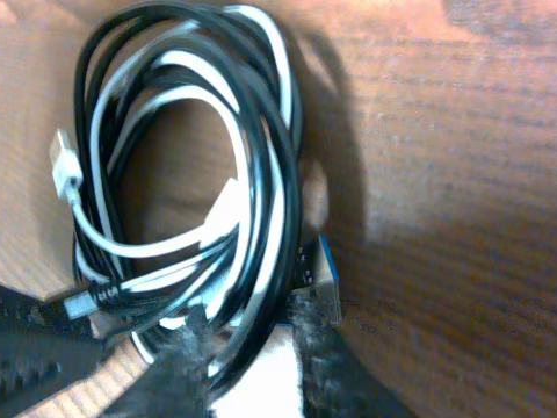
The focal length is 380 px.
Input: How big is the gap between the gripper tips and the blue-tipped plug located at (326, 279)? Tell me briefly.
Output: The gap is 0.027m.
